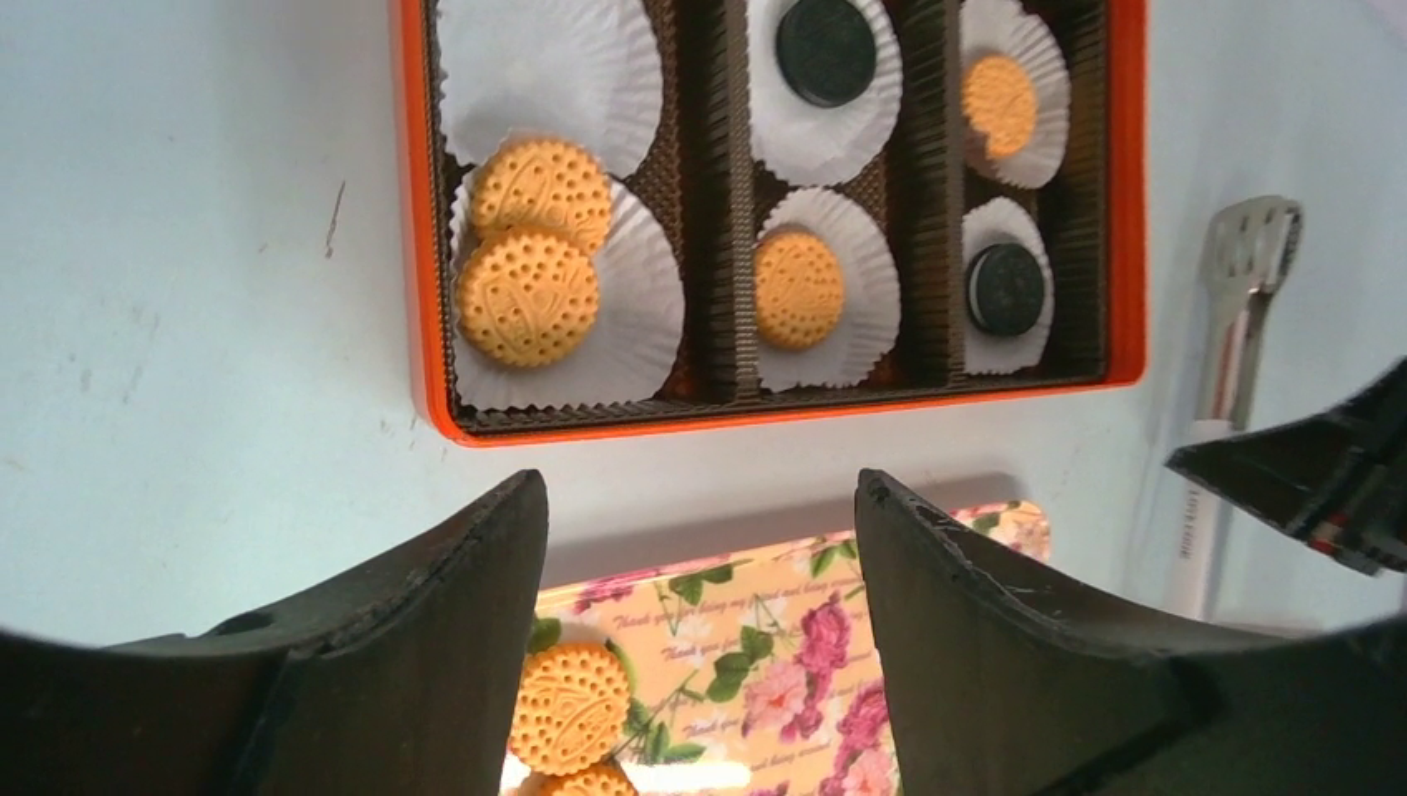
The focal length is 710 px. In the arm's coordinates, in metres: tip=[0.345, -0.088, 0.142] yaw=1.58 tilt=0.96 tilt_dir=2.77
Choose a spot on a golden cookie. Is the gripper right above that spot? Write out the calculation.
Golden cookie: pixel (525, 294)
Going straight down, the gripper lands at: (540, 442)
Gap right in the picture ≈ -0.012 m
Gap up in the picture ≈ 0.051 m
Picture right, in the arm's axes = (cos(yaw), sin(yaw)) = (cos(1.58), sin(1.58)) = (-0.009, 1.000)
Picture up, in the arm's axes = (-sin(yaw), cos(yaw)) = (-1.000, -0.009)
Move = gap right × picture right + gap up × picture up = -0.012 × (-0.009, 1.000) + 0.051 × (-1.000, -0.009) = (-0.051, -0.012) m
Target = tip + move = (0.345, -0.088) + (-0.051, -0.012) = (0.294, -0.100) m
Distance to move = √((-0.051)² + (-0.012)²) = 0.052 m
Lined up (within 0.02 m)? 0.052 ≥ 0.02, so no
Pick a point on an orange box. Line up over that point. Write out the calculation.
Orange box: pixel (1125, 261)
Going straight down, the gripper lands at: (540, 442)
Gap right in the picture ≈ 0.268 m
Gap up in the picture ≈ 0.079 m
Picture right, in the arm's axes = (cos(yaw), sin(yaw)) = (cos(1.58), sin(1.58)) = (-0.009, 1.000)
Picture up, in the arm's axes = (-sin(yaw), cos(yaw)) = (-1.000, -0.009)
Move = gap right × picture right + gap up × picture up = 0.268 × (-0.009, 1.000) + 0.079 × (-1.000, -0.009) = (-0.081, 0.267) m
Target = tip + move = (0.345, -0.088) + (-0.081, 0.267) = (0.264, 0.179) m
Distance to move = √((-0.081)² + 0.267²) = 0.279 m
Lined up before the move (within 0.02 m)? 0.279 ≥ 0.02, so no
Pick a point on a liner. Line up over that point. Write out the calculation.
Liner: pixel (837, 360)
Going straight down, the gripper lands at: (540, 442)
Gap right in the picture ≈ 0.121 m
Gap up in the picture ≈ 0.031 m
Picture right, in the arm's axes = (cos(yaw), sin(yaw)) = (cos(1.58), sin(1.58)) = (-0.009, 1.000)
Picture up, in the arm's axes = (-sin(yaw), cos(yaw)) = (-1.000, -0.009)
Move = gap right × picture right + gap up × picture up = 0.121 × (-0.009, 1.000) + 0.031 × (-1.000, -0.009) = (-0.032, 0.121) m
Target = tip + move = (0.345, -0.088) + (-0.032, 0.121) = (0.313, 0.033) m
Distance to move = √((-0.032)² + 0.121²) = 0.125 m
Lined up before the move (within 0.02 m)? 0.125 ≥ 0.02, so no
